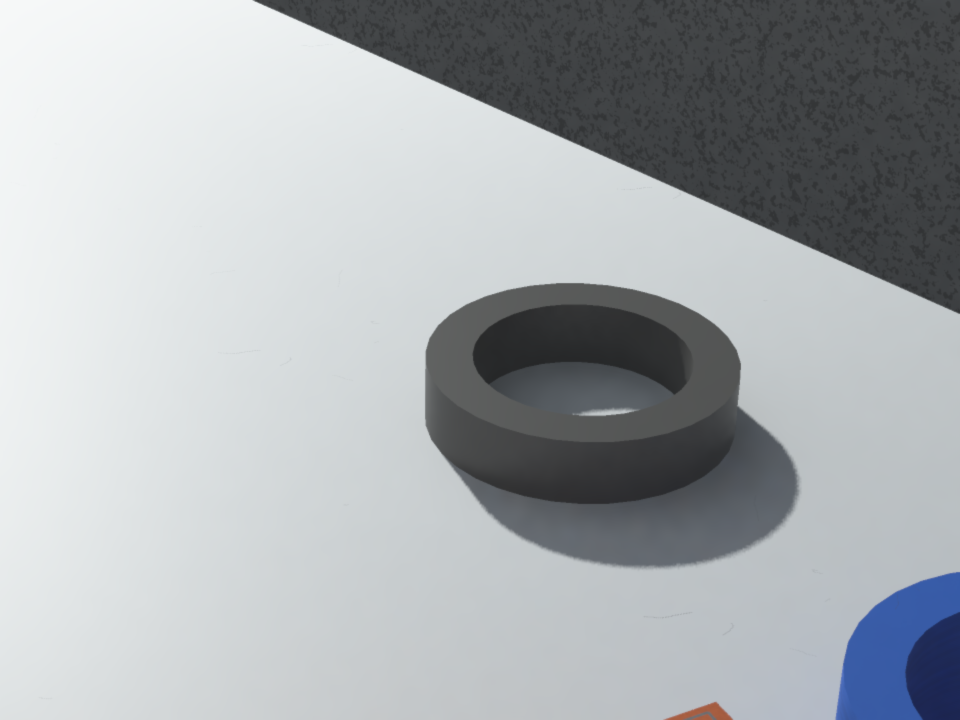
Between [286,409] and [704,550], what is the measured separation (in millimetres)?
160

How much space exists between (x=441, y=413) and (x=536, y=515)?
51mm

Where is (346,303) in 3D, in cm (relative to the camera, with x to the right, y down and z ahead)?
(-5.1, -2.2, 80.6)

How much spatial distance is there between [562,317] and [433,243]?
0.348ft

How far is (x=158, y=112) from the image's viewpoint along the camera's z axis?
37.67 inches

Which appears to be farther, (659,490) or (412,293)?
(412,293)

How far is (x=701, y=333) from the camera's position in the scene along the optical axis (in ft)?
2.439

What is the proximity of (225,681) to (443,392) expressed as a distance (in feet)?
0.458

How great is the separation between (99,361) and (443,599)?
7.40 inches

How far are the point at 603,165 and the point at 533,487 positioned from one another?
0.858 feet

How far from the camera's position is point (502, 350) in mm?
756

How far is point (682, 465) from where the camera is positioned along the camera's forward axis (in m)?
0.697

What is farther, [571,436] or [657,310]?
[657,310]

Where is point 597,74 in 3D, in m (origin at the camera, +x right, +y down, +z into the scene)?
(0.071, -0.173, 1.279)

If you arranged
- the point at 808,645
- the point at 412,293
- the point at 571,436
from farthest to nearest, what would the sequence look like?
the point at 412,293, the point at 571,436, the point at 808,645

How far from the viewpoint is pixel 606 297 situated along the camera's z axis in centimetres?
76.5

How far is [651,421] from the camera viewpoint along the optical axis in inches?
27.25

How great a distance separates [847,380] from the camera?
2.510 ft

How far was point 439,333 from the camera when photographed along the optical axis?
739 mm

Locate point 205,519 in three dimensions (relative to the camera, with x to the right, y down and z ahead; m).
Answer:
(-0.088, 0.051, 0.680)

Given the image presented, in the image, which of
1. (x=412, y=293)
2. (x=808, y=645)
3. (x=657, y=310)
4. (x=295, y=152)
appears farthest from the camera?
(x=295, y=152)

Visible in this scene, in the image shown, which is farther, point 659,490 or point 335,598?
point 659,490

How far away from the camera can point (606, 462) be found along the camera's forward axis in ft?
2.246
